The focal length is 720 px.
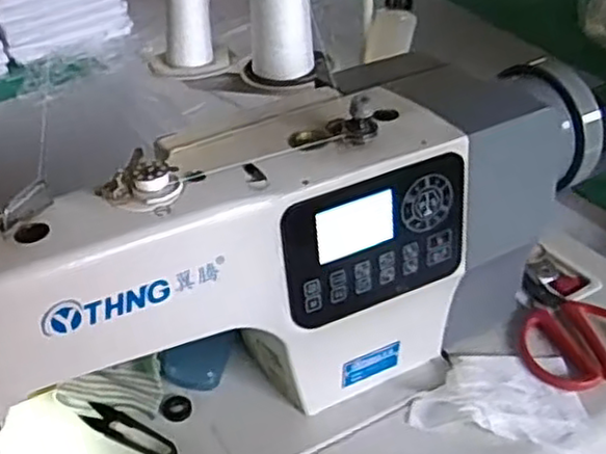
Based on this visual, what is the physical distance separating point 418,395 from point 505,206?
174 mm

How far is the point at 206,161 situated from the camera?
506 mm

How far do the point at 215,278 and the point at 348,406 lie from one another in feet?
0.657

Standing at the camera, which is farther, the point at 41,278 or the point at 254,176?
the point at 254,176

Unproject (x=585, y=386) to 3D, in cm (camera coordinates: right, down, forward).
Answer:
(23.6, 13.5, 62.7)

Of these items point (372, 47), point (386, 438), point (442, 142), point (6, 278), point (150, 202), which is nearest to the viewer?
point (6, 278)

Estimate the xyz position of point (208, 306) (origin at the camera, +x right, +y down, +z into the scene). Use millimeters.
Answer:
(-64, 54, 484)

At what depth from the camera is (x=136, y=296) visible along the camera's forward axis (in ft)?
1.490

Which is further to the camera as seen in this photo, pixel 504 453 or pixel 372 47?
pixel 372 47

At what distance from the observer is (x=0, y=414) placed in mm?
447

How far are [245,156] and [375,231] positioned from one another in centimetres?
10.7

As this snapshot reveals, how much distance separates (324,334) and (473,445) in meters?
0.143

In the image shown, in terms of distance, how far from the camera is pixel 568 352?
0.659 metres

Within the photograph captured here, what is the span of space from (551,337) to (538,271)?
10.5 centimetres

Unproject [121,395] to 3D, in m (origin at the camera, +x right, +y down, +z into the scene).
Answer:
(-0.159, 0.148, 0.616)

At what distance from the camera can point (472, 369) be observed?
2.102 ft

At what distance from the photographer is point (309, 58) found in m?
0.925

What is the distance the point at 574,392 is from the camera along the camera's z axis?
0.625 meters

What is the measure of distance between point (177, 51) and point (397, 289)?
52.6 cm

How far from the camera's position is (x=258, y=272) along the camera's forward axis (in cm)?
49.1

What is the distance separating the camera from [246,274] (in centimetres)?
48.8

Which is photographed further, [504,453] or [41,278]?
[504,453]

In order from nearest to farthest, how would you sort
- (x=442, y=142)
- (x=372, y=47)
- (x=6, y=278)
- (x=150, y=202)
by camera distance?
1. (x=6, y=278)
2. (x=150, y=202)
3. (x=442, y=142)
4. (x=372, y=47)
